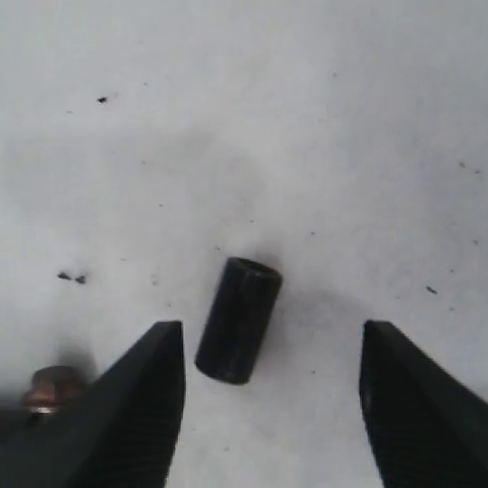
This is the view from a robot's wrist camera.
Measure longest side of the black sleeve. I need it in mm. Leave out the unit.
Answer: 36
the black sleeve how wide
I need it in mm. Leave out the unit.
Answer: 17
